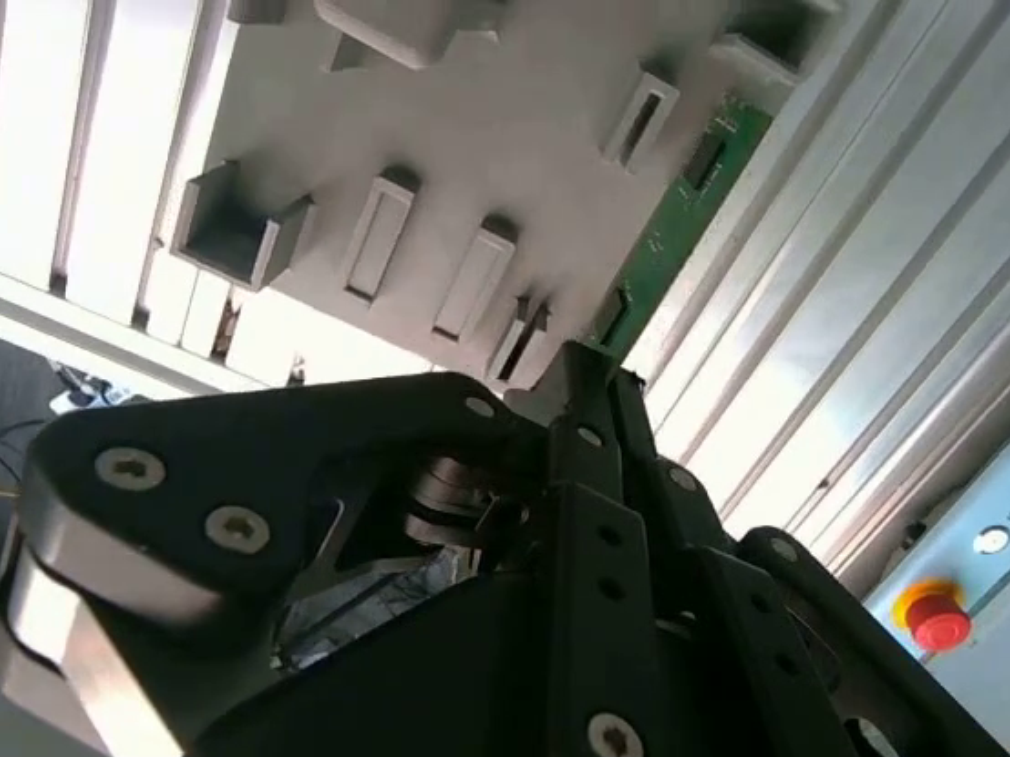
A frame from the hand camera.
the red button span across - 3.0 centimeters.
